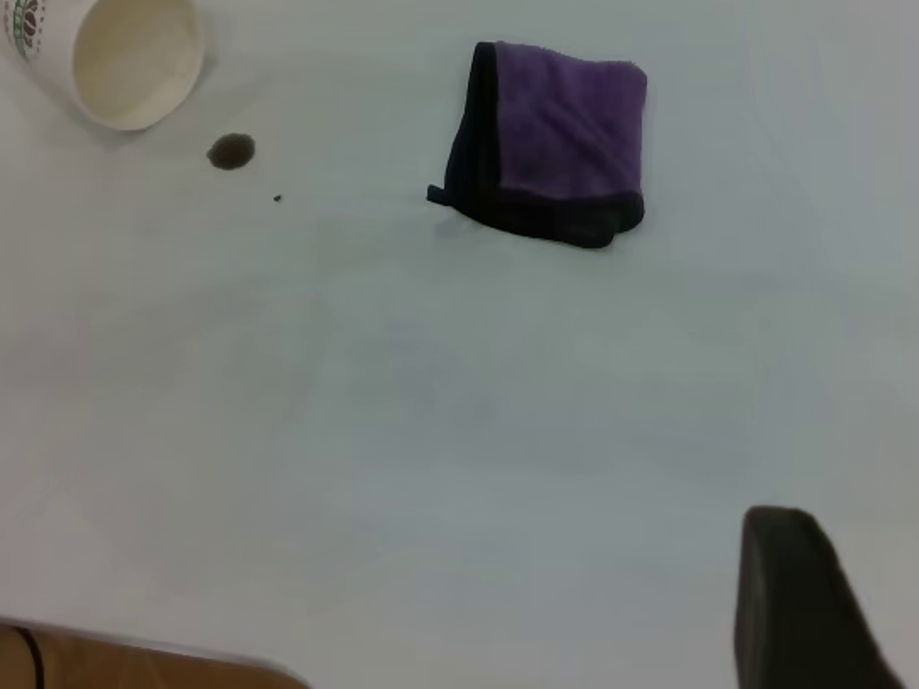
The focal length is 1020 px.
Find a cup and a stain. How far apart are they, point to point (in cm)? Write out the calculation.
Cup: at (105, 34), depth: about 57.7 cm
Stain: at (232, 152), depth: about 59.6 cm
Offset in the image plane: about 9.0 cm
Depth offset = 59.6 - 57.7 = 1.9 cm
Distance = sqrt(offset in the image plane^2 + depth offset^2) = sqrt(9.0^2 + 1.9^2) = 9.2 cm
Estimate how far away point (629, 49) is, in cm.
64.0
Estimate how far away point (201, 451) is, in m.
0.501
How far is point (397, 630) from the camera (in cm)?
45.8
